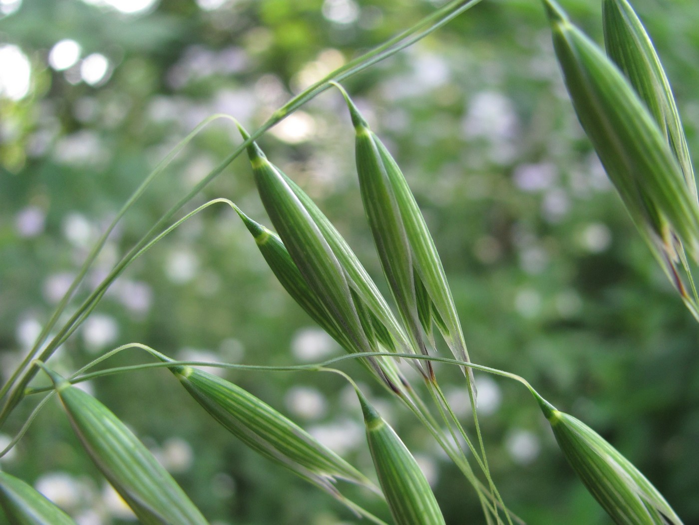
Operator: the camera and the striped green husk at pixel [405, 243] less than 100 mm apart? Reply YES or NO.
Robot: YES.
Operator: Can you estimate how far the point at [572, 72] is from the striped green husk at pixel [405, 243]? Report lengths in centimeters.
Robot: About 1.8 cm.
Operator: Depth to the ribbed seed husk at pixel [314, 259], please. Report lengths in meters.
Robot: About 0.074 m.
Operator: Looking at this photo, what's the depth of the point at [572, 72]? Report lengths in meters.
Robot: About 0.068 m.
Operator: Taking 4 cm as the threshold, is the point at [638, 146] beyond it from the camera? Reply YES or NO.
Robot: YES.
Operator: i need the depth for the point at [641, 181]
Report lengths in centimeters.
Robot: About 6.9 cm.
